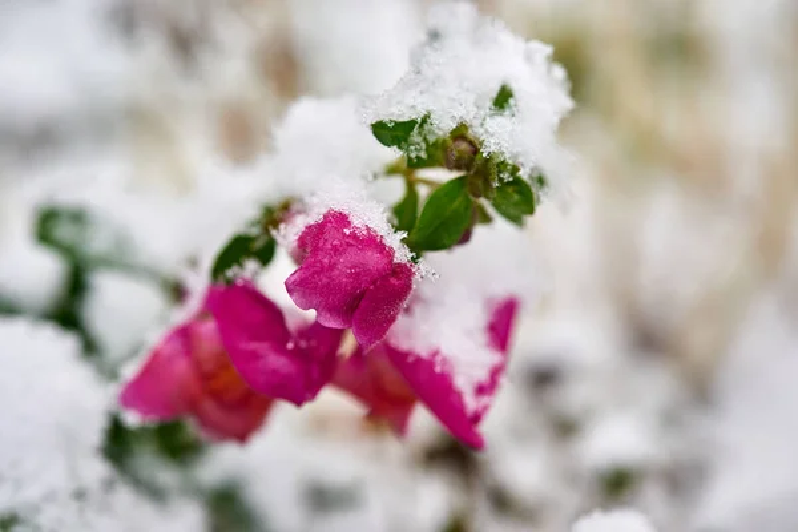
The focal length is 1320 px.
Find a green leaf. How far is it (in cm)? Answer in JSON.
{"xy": [81, 234], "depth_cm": 24.5}
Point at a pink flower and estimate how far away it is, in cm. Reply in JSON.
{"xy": [232, 365], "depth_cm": 19.1}
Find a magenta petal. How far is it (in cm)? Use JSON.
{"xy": [258, 342], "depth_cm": 17.5}
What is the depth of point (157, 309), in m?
0.25
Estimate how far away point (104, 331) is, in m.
0.24
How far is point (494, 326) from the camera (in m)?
0.18
